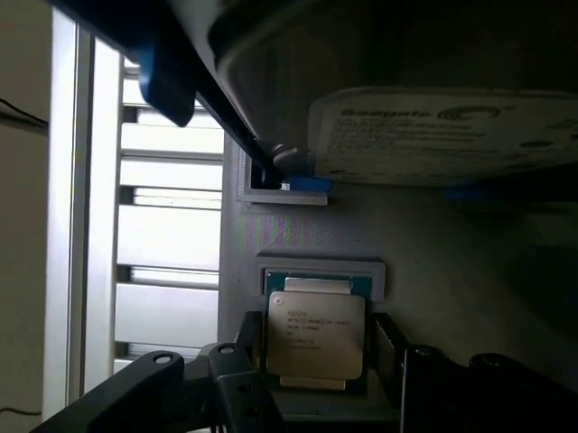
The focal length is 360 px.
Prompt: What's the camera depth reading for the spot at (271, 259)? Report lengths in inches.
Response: 6.0

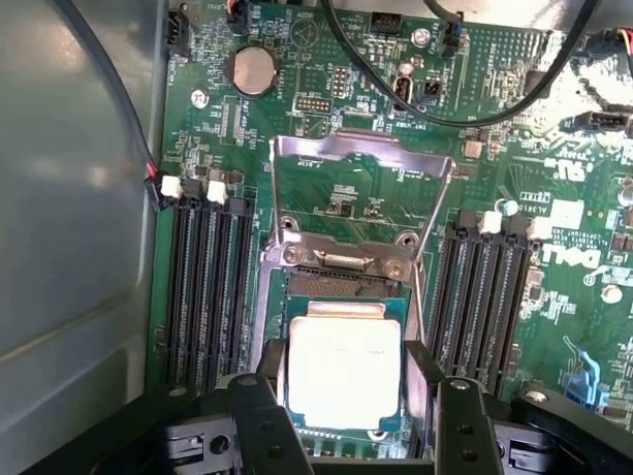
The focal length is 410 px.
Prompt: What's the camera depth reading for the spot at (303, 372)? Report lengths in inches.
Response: 5.6

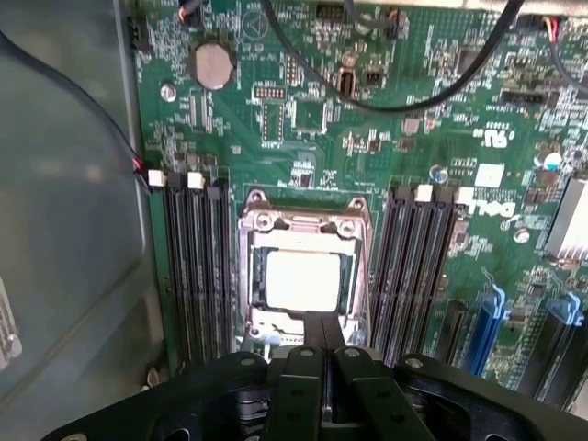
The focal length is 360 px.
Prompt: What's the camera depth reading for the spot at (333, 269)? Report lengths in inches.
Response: 8.3

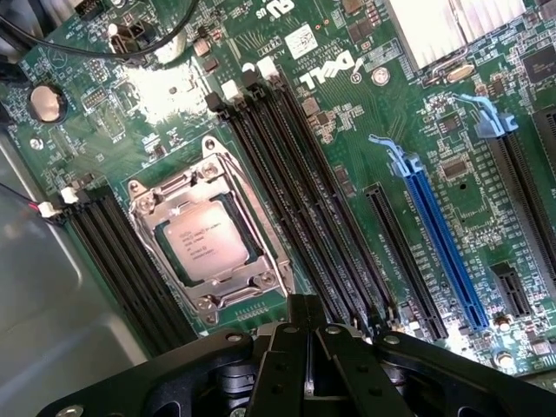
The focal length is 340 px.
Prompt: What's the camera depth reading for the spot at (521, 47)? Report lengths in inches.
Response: 5.9

